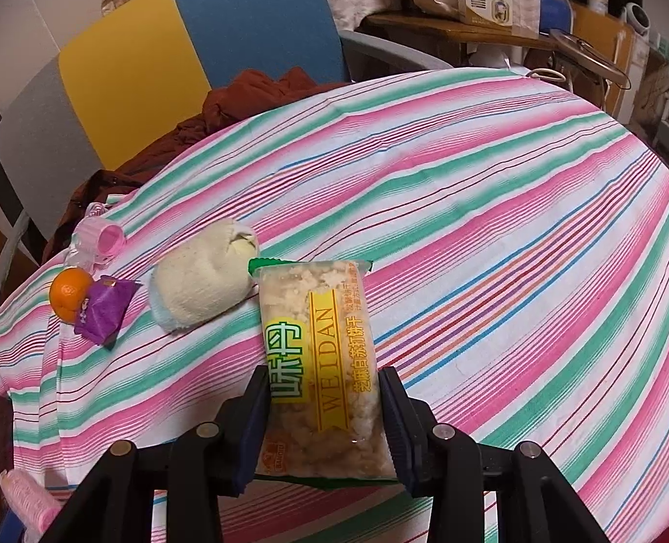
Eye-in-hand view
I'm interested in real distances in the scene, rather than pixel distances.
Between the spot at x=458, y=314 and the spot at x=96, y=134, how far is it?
Just about 922 mm.

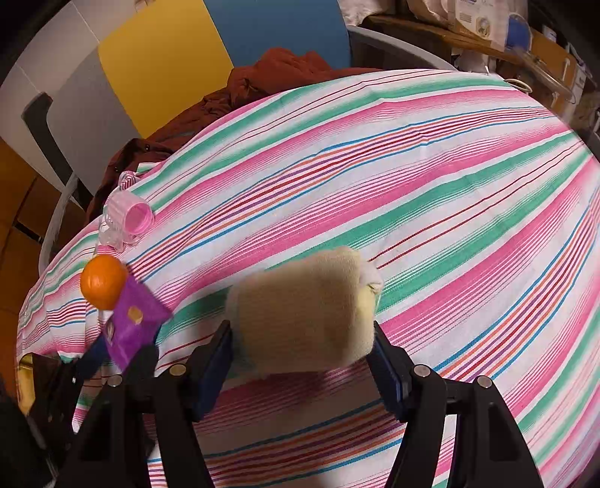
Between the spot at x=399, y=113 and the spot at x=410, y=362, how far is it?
Just about 216 mm.

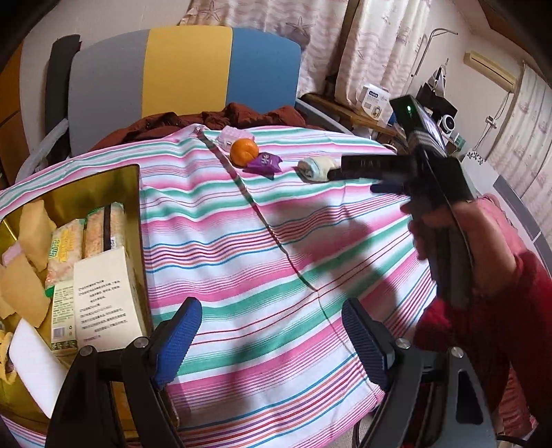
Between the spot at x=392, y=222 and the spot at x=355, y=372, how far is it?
Just about 288 mm.

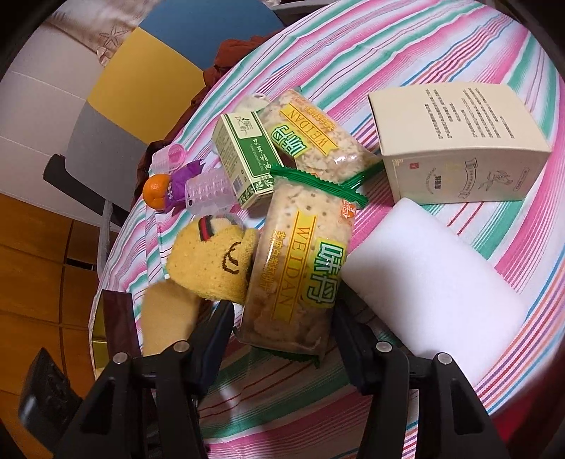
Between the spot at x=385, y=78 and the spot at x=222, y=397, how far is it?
Just about 318 mm.

